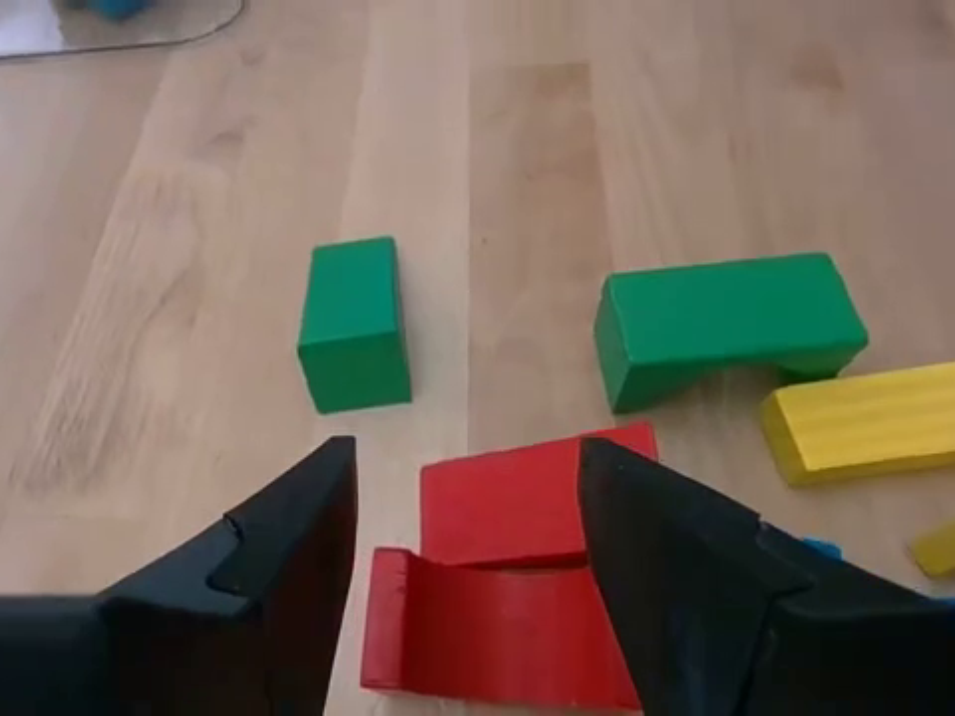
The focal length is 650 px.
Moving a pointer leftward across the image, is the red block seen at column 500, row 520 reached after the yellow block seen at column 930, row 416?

yes

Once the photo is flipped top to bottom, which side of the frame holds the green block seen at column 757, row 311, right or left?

right

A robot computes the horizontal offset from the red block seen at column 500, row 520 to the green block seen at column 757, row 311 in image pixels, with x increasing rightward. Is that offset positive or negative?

positive

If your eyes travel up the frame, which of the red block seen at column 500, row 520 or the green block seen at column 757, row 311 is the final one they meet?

the green block

